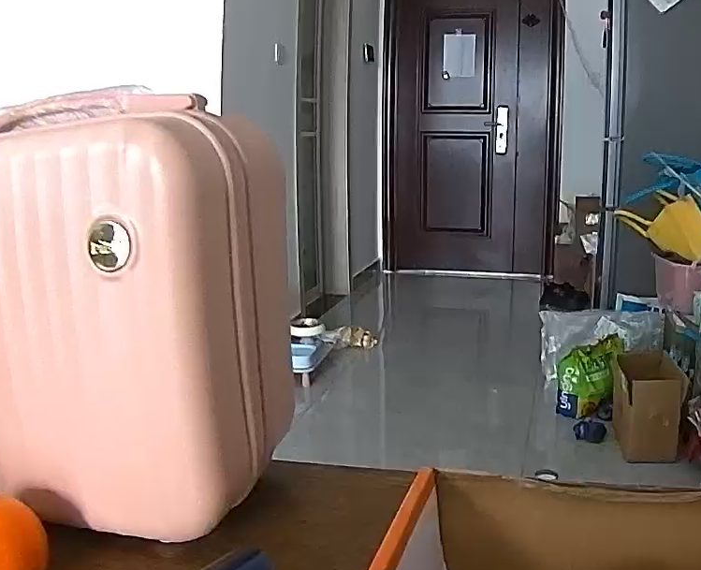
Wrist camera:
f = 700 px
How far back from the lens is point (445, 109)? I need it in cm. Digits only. 448.0
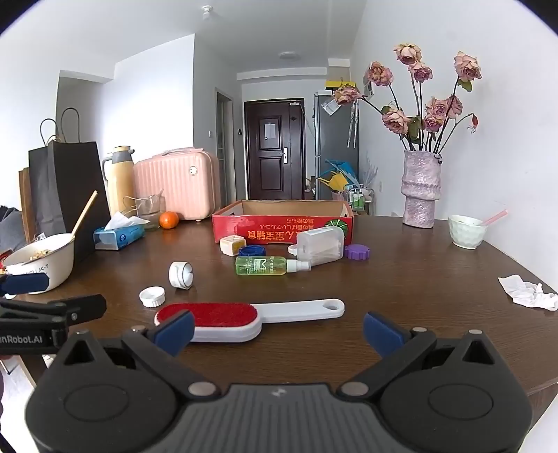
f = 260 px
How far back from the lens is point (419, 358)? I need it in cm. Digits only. 6.8
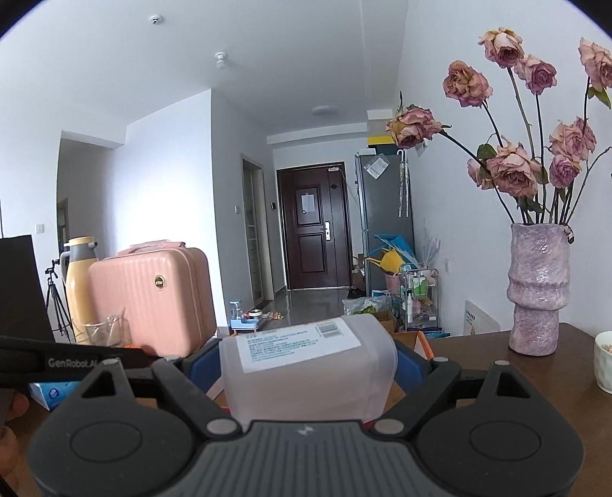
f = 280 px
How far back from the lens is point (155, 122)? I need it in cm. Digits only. 268.9
